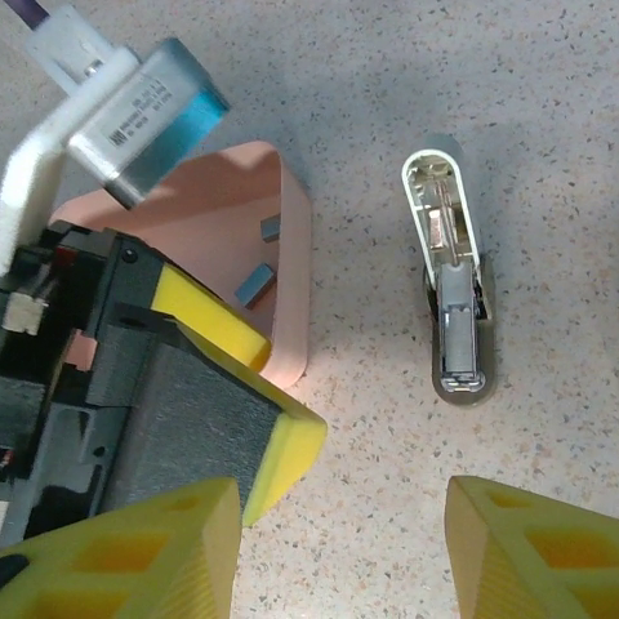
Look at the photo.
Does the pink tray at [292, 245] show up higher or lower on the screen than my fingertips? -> higher
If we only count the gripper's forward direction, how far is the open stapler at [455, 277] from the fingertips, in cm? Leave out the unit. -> 13.1
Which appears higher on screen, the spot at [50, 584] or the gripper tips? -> the gripper tips
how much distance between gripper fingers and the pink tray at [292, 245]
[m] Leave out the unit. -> 0.180
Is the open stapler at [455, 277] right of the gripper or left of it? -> right
